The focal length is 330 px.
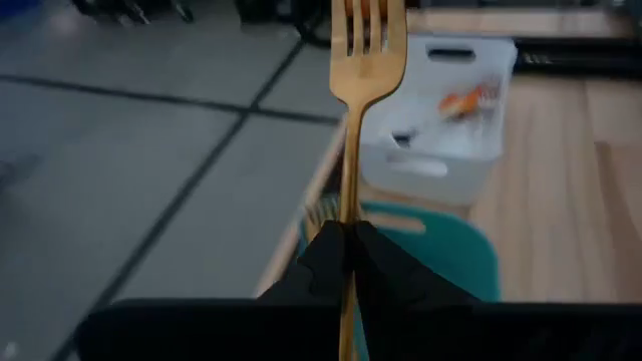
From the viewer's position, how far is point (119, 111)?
7.137 ft

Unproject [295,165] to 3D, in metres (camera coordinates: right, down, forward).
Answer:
(-0.133, -0.085, 1.568)

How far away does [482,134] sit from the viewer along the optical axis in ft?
1.24

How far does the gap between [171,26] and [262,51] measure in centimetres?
121.0

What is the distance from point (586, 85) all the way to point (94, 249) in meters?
1.77

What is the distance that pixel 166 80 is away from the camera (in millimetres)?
2331

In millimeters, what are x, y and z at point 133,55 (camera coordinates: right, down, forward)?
(-1583, -1072, 2695)

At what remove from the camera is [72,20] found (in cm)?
349.0

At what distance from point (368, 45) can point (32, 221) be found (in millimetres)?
2137

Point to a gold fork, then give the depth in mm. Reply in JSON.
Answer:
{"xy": [362, 60], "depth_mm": 131}

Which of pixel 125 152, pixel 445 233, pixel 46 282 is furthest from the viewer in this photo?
pixel 125 152

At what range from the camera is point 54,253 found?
1.48 metres

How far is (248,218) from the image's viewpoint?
1415mm

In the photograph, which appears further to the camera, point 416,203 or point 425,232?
point 416,203

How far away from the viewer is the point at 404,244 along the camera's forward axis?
0.25 meters

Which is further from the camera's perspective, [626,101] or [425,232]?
[626,101]

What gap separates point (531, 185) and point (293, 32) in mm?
2478

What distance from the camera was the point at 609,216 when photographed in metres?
0.29
